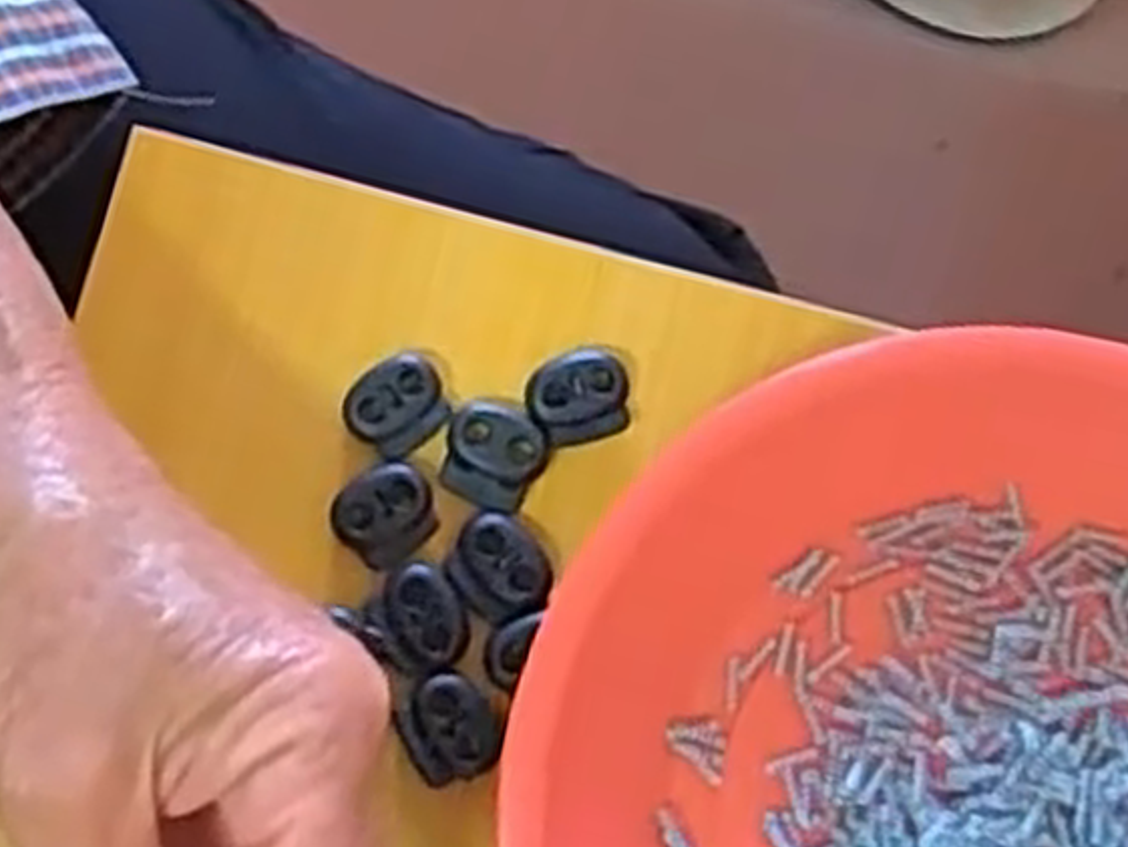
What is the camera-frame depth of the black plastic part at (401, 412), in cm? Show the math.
Opposite edges: (340, 409), (449, 408)
True size across the line of sight ≈ 2.4 cm
Size in the image = √((449 - 340)² + (409 - 408)²) = 109 px
Focal length ≈ 1600 px
Depth = focal length × true size / size in the image = 1600 × 2.4 / 109 = 35.2 cm
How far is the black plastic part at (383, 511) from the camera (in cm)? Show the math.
Opposite edges: (346, 549), (425, 476)
True size across the line of sight ≈ 2.3 cm
Size in the image = √((425 - 346)² + (549 - 476)²) = 108 px
Depth = focal length × true size / size in the image = 1600 × 2.3 / 108 = 34.1 cm
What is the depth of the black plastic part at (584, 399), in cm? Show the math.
Opposite edges: (523, 399), (631, 399)
True size across the line of sight ≈ 2.3 cm
Size in the image = 631 - 523 = 108 px
Depth = focal length × true size / size in the image = 1600 × 2.3 / 108 = 34.1 cm
